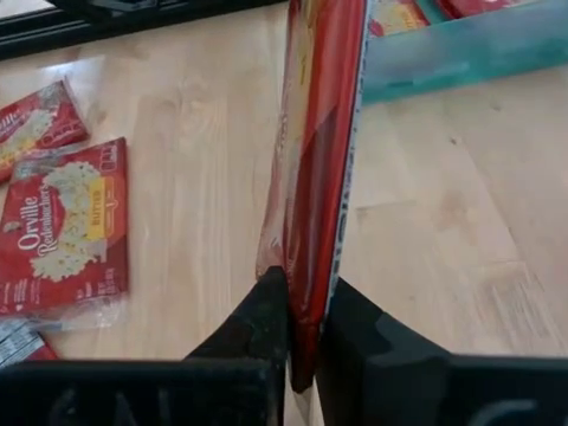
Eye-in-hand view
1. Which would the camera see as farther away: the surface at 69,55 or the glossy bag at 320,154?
the surface at 69,55
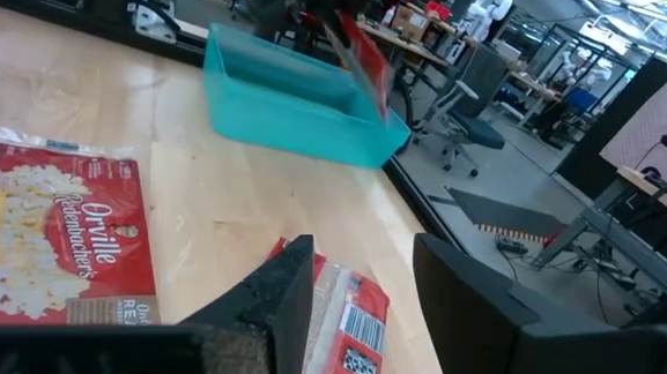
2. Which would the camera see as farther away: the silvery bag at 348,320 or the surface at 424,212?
the surface at 424,212
